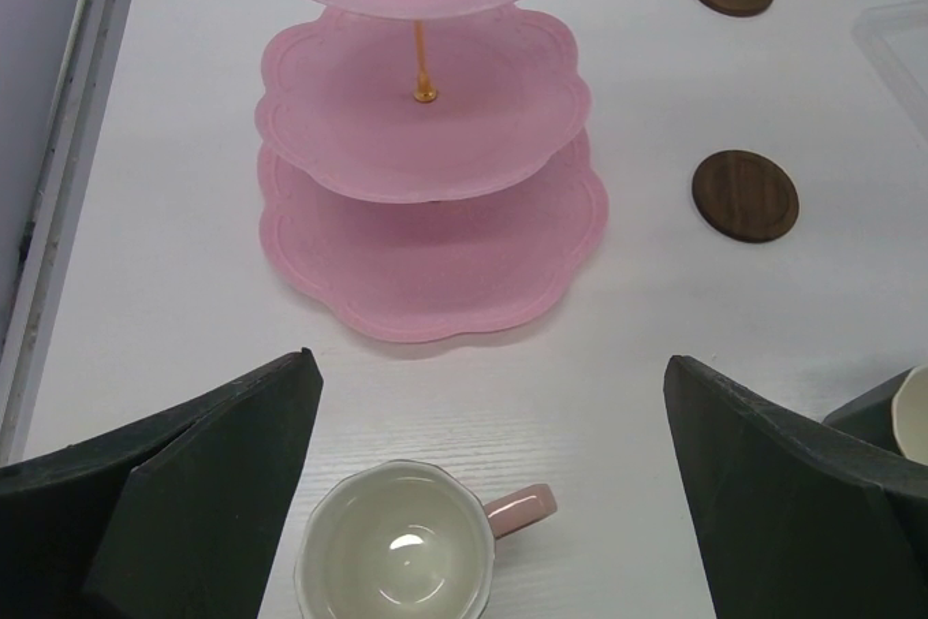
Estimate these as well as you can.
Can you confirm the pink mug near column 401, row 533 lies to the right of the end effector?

no

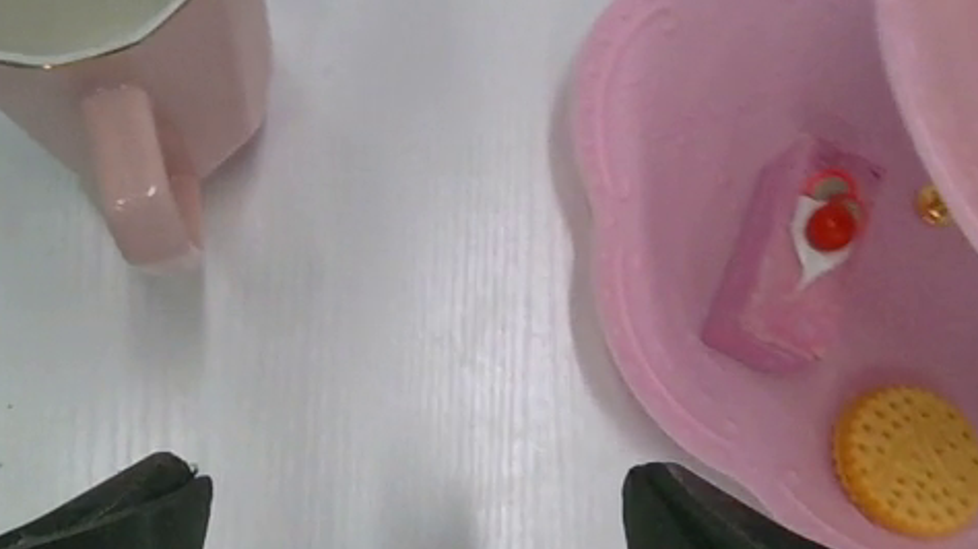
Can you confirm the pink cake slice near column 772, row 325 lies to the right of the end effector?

yes

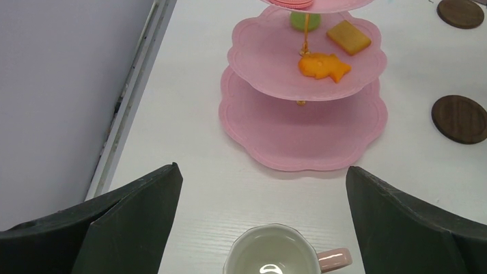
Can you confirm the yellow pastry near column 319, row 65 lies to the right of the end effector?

yes

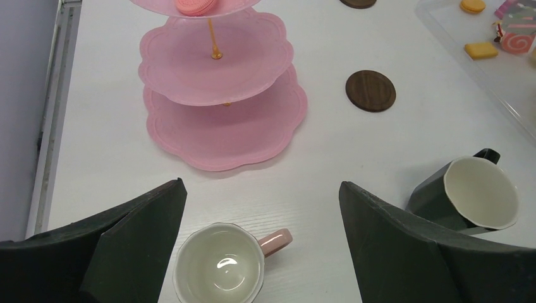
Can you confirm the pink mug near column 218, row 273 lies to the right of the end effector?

no

